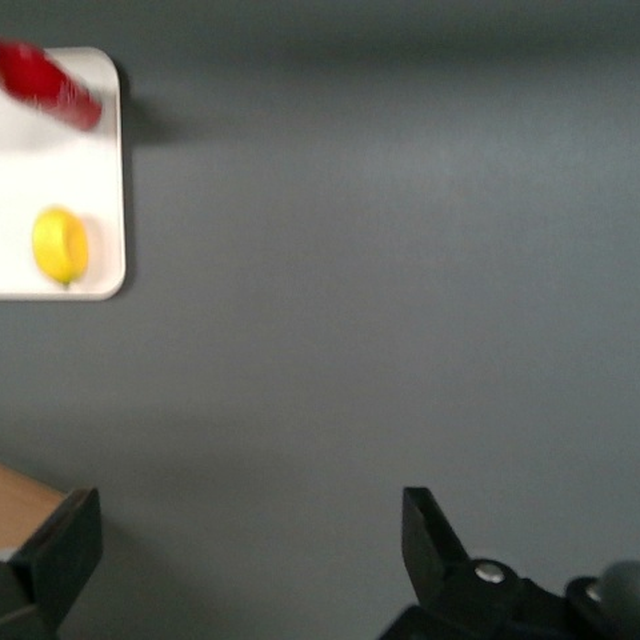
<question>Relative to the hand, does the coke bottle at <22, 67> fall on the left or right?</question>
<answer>left</answer>
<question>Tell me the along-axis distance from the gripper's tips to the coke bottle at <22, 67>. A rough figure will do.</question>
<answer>approximately 305 mm</answer>
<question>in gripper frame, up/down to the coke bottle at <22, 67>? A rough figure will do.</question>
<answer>230 mm up</answer>
